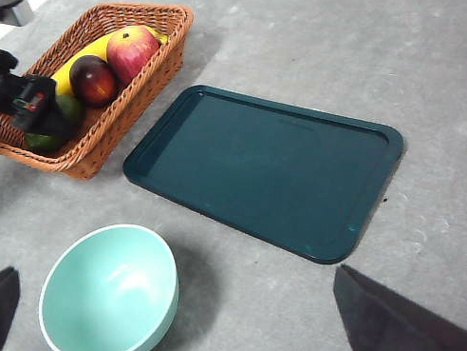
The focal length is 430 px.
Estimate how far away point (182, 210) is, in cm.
44.6
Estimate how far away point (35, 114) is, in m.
0.475
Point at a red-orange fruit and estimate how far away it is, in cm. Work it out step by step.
Position in the image: (132, 48)
Opposite edges: (112, 69), (147, 29)
Apparent size = √((147 − 112)² + (69 − 29)²) = 53 px
True size ≈ 6.7 cm
Distance from the camera = focal length × true size ÷ apparent size = 430 × 6.7 ÷ 53 = 54.4 cm
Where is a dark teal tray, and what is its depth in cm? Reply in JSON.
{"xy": [269, 169], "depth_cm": 44.1}
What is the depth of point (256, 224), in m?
0.405
